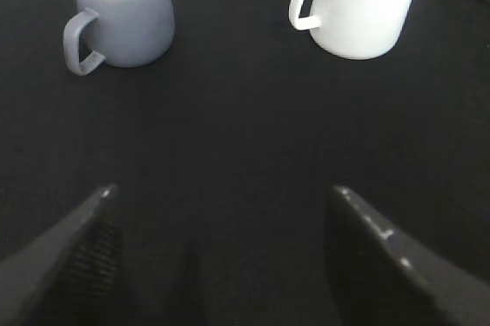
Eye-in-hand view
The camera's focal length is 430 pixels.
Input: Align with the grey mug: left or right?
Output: Left
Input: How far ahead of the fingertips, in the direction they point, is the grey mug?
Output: Roughly 0.266 metres
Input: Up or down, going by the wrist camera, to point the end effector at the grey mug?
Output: Up
